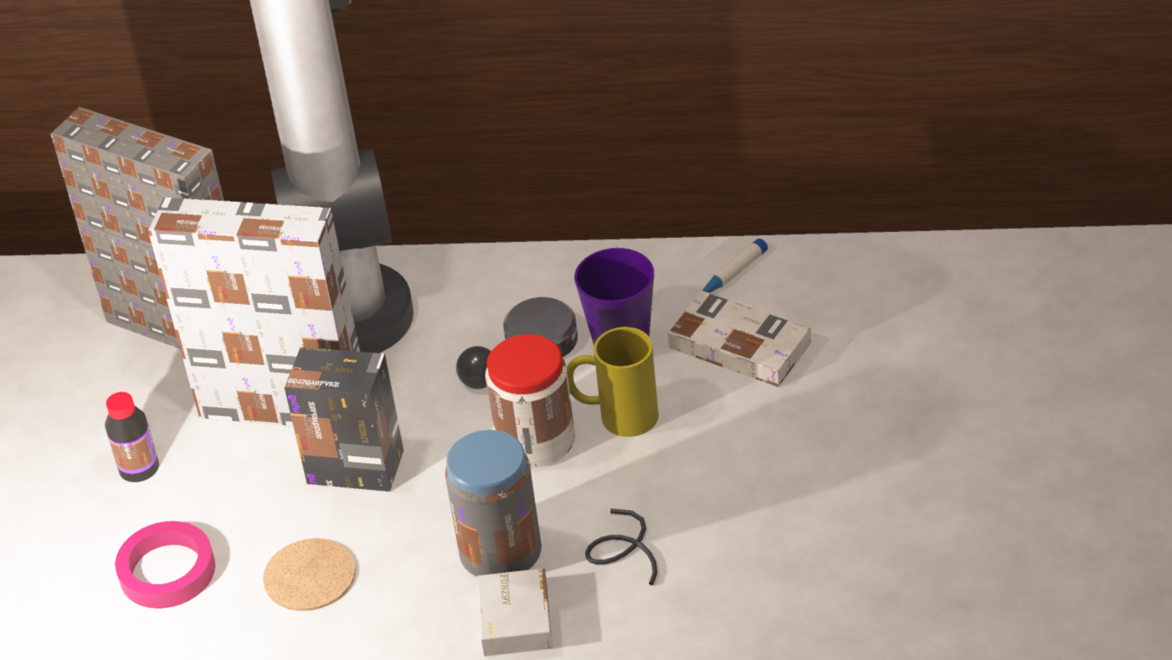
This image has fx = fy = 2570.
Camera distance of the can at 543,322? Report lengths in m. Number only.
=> 2.99
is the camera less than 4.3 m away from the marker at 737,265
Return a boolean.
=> True
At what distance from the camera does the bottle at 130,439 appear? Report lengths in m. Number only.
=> 2.86
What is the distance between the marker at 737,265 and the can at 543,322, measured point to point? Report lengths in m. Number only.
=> 0.25
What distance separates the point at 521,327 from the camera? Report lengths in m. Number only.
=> 2.99
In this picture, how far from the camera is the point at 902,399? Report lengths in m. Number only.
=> 2.90
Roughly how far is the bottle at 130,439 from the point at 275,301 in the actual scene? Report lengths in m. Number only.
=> 0.23
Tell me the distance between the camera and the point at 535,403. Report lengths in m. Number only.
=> 2.80
